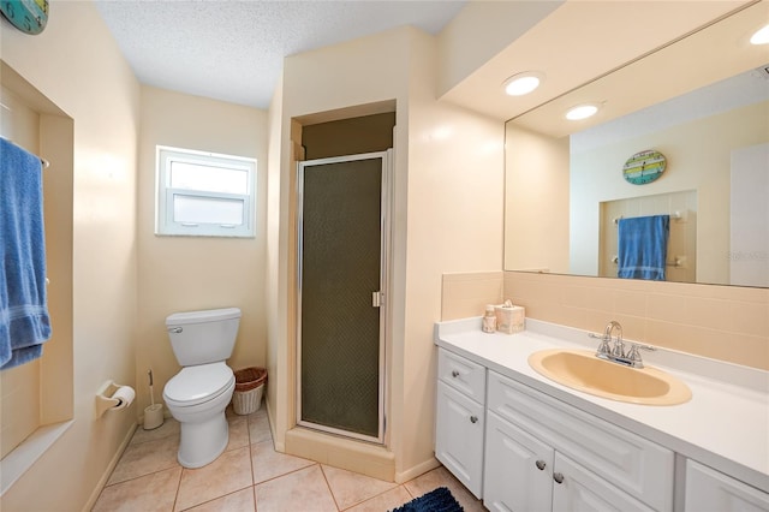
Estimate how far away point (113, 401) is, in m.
1.475
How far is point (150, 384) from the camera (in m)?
2.021
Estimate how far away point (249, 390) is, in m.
2.119
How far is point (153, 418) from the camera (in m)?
1.953
